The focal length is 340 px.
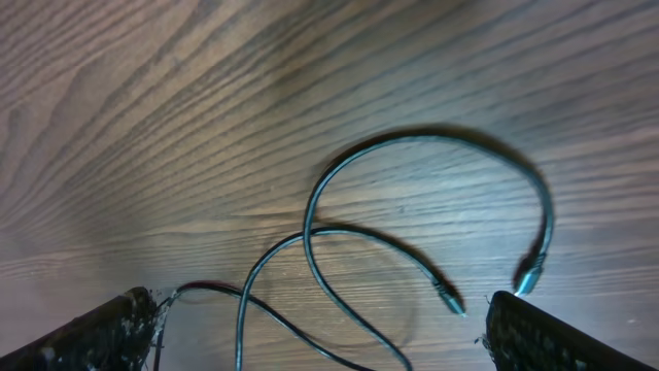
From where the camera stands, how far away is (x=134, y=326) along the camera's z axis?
8.2 cm

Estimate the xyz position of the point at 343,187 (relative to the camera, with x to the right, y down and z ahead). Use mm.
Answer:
(10, 2, 195)

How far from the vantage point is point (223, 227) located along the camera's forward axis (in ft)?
0.809

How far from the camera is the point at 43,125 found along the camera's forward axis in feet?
0.734

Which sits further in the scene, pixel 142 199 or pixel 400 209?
pixel 142 199

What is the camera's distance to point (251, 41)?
15.4 cm

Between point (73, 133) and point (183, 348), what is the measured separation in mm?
321

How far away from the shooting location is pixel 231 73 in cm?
16.7

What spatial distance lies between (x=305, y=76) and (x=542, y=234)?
15.3 cm

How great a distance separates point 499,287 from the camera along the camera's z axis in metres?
0.217

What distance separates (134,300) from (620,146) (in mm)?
193

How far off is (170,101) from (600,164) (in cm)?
21.9

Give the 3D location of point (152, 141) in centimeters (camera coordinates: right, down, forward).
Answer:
(-10.9, -2.7, 20.9)

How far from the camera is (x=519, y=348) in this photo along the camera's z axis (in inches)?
3.21

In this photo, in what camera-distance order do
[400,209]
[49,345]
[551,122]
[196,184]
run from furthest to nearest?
1. [196,184]
2. [400,209]
3. [551,122]
4. [49,345]

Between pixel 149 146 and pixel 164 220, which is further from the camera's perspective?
pixel 164 220

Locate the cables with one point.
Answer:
(413, 135)

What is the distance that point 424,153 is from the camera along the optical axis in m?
0.169
